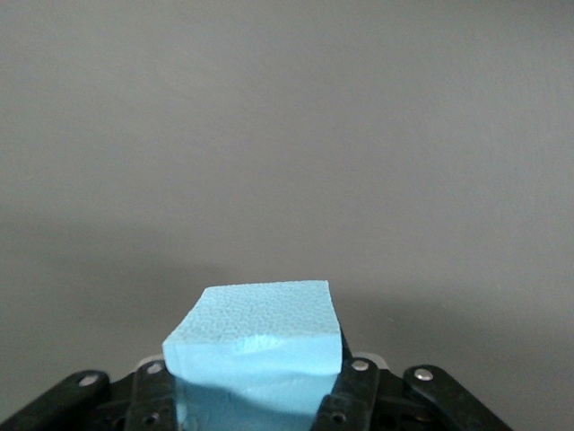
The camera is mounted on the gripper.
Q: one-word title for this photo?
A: Block
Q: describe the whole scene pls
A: A light blue block with a textured top sits between two black gripper fingers at the bottom of the frame. The rest is a plain grey surface with soft shadows and nothing else on it.
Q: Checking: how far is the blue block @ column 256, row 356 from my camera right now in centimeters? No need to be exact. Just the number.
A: 11
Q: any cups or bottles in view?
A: No, there are no cups or bottles in view.
